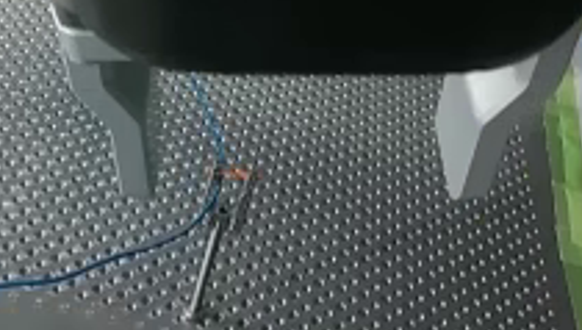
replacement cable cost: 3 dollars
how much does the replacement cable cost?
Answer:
3 dollars
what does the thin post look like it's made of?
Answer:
it looks like shiny metal.
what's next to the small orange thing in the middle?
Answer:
a blue cable runs right next to it.
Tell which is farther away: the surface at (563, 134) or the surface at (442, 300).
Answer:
the surface at (563, 134)
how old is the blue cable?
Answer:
i can't tell its age from the photo.
